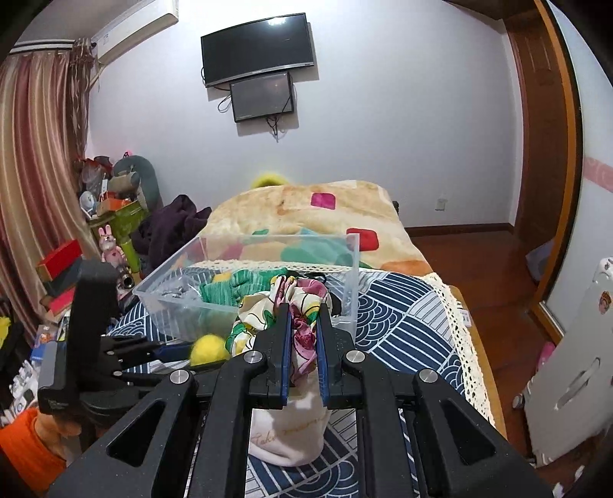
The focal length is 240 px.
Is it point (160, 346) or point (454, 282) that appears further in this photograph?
point (454, 282)

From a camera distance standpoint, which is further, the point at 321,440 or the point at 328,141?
the point at 328,141

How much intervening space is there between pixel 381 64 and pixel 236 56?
37.04 inches

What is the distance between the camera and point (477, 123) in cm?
118.8

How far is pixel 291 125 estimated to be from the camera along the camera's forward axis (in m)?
1.37

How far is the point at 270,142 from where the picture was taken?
1.43 metres

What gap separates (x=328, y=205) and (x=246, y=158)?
3.209ft

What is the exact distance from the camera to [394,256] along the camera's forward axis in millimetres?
514

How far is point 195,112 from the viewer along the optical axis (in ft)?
4.36

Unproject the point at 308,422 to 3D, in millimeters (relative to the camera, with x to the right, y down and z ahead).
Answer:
(6, 111, 129)

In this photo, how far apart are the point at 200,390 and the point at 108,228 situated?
126.3 centimetres

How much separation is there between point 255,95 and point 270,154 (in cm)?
41.7

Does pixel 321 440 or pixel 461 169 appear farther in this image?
pixel 461 169

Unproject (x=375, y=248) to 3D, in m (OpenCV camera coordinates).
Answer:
(0.186, -0.017, 0.557)

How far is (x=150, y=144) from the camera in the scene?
4.702 ft

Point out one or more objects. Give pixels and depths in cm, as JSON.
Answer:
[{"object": "floral fabric scrunchie", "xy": [303, 303], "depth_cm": 11.7}, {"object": "blue patterned bedcover", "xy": [402, 307], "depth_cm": 25.8}, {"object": "blanket", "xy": [307, 207], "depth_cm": 76.0}]

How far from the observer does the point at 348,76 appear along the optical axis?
1172mm

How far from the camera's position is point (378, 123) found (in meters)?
1.31
